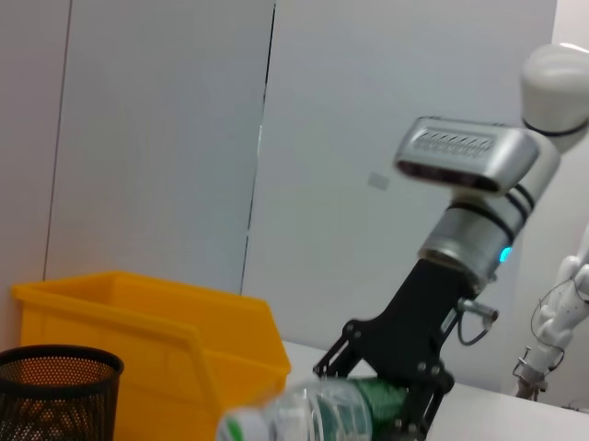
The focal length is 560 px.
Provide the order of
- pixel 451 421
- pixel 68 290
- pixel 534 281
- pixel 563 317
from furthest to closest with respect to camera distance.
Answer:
pixel 534 281, pixel 563 317, pixel 451 421, pixel 68 290

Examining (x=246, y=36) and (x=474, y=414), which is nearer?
(x=474, y=414)

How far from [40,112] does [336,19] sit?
1.666ft

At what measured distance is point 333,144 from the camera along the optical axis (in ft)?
2.825

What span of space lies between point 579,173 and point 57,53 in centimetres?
234.3

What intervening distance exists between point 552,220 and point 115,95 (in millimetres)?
2249

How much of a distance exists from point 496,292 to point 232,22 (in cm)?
52.3

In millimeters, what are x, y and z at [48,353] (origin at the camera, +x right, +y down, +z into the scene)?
(-166, 90, 391)

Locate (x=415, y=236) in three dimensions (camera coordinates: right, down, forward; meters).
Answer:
(0.185, 0.020, 0.820)

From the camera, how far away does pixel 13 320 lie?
0.502 m

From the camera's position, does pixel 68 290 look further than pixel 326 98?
No

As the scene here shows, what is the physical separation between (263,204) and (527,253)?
1.888 metres

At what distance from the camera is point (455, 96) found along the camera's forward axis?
2.629 ft

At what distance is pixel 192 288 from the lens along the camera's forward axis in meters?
0.579

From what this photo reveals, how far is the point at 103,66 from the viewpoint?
1.841ft

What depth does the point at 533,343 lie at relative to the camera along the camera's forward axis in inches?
80.45

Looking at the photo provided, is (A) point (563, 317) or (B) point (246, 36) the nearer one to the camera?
(B) point (246, 36)

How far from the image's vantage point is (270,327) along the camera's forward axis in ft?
1.780

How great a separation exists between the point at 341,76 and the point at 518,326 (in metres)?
1.975

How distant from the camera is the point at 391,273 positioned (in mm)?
832

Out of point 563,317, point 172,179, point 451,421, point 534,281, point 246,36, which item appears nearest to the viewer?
point 451,421

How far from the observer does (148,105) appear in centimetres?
63.4

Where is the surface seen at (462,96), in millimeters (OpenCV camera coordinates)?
(246, -179, 798)
